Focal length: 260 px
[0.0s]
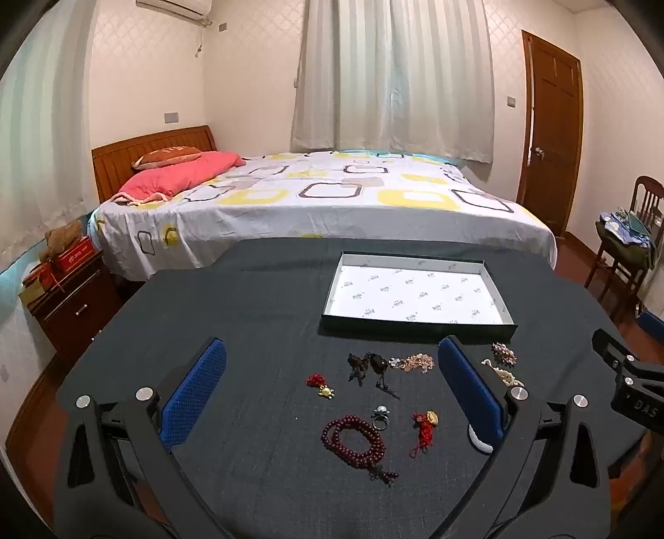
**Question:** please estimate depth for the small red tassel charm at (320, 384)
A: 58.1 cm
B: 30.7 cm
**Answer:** B

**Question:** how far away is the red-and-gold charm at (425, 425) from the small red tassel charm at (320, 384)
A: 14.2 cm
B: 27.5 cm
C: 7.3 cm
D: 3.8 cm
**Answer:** A

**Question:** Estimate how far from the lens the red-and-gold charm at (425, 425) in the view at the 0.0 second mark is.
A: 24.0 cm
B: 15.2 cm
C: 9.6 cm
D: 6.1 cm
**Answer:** A

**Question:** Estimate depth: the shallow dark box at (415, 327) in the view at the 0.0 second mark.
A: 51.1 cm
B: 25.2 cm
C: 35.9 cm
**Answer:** C

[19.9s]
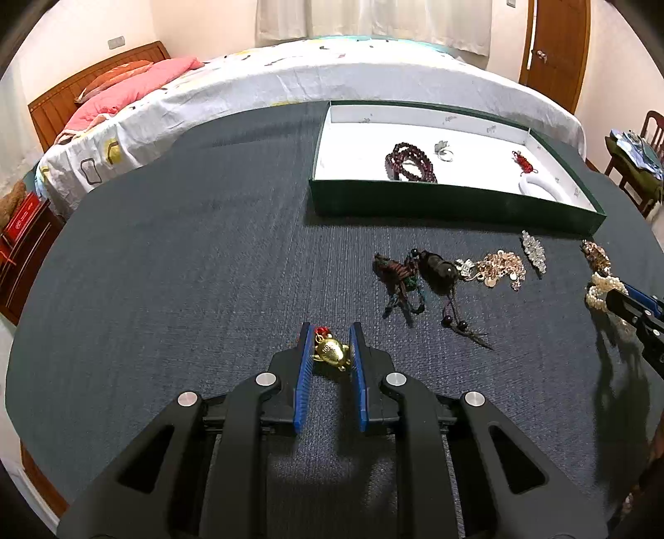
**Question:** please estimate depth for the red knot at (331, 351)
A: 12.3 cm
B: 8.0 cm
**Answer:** A

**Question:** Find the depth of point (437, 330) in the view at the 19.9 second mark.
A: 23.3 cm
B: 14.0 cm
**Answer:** B

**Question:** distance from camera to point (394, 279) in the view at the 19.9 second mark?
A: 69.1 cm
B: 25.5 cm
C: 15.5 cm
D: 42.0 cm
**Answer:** C

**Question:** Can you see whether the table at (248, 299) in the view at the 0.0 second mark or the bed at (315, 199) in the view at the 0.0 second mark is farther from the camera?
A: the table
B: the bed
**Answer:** B

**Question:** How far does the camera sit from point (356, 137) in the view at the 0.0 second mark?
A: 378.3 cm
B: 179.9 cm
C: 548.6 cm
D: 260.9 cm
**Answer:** B

